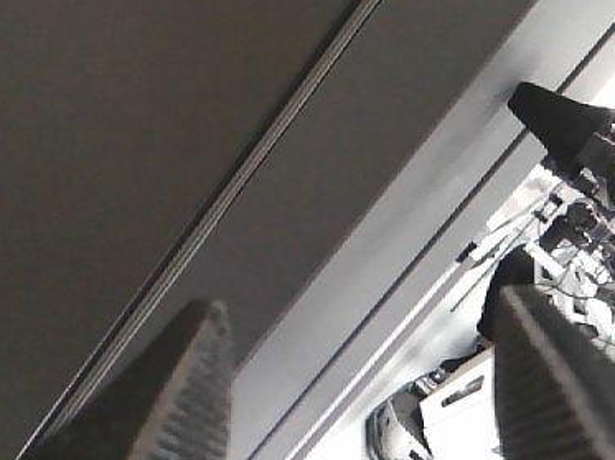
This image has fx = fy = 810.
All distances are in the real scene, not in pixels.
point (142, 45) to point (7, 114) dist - 122 mm
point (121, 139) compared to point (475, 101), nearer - Point (475, 101)
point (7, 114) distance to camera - 580 mm
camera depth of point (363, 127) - 459 mm
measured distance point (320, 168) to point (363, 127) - 37 mm
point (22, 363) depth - 601 mm
